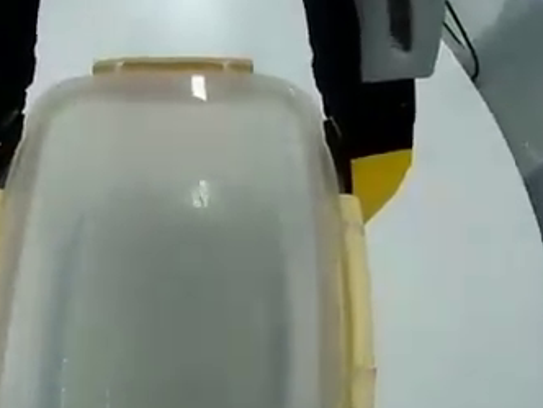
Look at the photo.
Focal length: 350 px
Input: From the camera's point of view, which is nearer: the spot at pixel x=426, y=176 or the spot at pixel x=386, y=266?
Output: spot at pixel x=386, y=266
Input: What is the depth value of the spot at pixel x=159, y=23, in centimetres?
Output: 25.0
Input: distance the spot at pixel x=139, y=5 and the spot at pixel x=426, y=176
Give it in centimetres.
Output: 26.8
